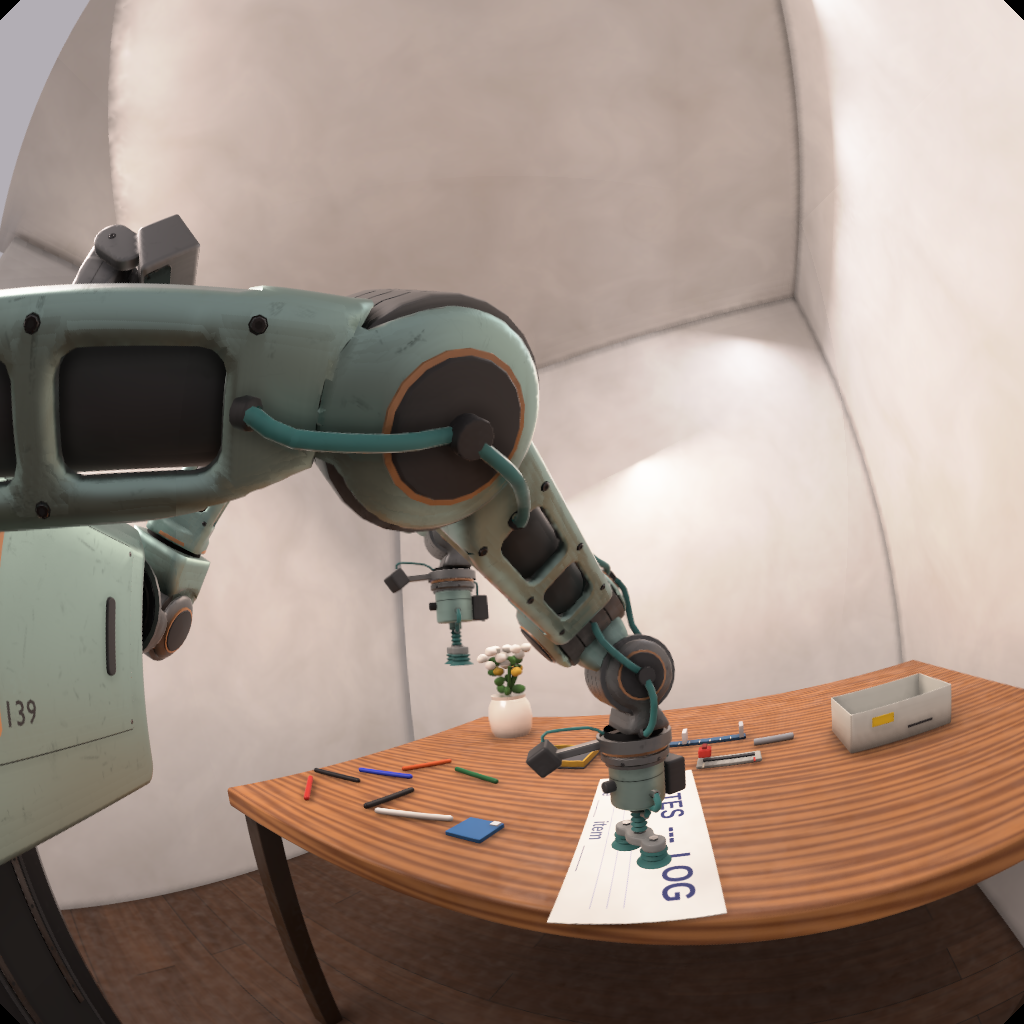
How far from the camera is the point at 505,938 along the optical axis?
2.905 ft

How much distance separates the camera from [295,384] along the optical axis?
0.11m

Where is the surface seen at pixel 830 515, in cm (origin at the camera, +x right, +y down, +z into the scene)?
(137.8, 1.5, 149.6)

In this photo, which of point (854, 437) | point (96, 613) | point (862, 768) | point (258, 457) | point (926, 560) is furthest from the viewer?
point (854, 437)

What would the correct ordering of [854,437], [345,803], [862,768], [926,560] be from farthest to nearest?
[854,437] → [926,560] → [345,803] → [862,768]

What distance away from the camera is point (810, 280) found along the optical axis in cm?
141.7

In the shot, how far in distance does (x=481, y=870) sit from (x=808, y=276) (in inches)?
90.86

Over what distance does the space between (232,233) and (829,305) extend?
7.970 ft

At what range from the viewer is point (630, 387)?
6.778ft

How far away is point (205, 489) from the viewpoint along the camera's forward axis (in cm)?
10.8

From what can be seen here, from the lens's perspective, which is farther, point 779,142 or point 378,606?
point 378,606

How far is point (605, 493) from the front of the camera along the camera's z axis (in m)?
2.02

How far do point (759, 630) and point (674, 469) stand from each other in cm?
82.5

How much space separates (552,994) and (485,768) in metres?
0.75

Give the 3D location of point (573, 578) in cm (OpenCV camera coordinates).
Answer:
(4.4, 4.8, 30.3)

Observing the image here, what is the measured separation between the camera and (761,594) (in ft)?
5.20

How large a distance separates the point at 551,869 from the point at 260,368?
1.921ft

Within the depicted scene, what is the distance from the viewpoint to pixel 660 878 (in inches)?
13.30

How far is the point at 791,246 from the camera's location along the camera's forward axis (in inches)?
54.65

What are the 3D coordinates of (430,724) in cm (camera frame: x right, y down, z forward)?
(-46.4, 120.9, 220.1)

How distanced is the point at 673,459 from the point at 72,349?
203.5 centimetres

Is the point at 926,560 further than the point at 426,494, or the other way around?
the point at 926,560

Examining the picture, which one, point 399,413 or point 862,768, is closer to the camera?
point 399,413
